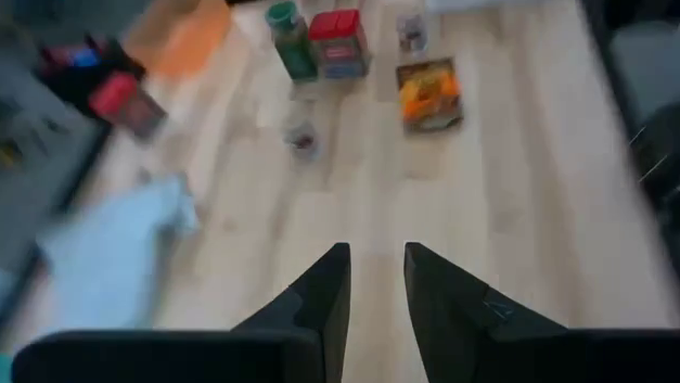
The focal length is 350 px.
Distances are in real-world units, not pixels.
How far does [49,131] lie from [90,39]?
0.92 meters

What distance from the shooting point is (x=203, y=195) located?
48.4 centimetres

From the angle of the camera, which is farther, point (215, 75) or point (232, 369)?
point (215, 75)

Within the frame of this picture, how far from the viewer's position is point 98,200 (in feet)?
1.76

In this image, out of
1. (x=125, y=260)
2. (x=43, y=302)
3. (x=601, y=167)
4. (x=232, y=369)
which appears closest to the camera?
(x=232, y=369)

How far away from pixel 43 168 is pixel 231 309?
2.50 m

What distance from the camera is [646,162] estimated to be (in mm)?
321

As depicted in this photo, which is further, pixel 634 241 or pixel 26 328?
pixel 26 328

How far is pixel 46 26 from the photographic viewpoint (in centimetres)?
322.9

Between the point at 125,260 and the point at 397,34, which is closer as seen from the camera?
the point at 125,260

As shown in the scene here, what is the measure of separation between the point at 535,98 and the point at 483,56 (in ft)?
0.32

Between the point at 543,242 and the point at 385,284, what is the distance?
0.16 meters

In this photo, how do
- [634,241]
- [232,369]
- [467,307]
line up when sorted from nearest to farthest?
[232,369]
[467,307]
[634,241]

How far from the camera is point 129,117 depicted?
535 millimetres

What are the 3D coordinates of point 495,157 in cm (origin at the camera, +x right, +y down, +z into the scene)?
(17.5, -3.8, 39.2)

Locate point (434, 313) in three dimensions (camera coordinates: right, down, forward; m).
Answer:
(0.021, 0.027, 0.078)

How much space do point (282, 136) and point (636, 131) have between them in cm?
41.4

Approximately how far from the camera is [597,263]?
313 millimetres

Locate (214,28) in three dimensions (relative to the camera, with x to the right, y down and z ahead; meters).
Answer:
(-0.233, -0.301, 0.654)

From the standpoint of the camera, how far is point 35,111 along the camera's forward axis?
2.56 m

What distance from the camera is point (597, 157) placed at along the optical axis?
1.182 ft

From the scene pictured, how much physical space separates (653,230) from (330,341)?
15.02 inches

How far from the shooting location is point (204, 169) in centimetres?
50.8
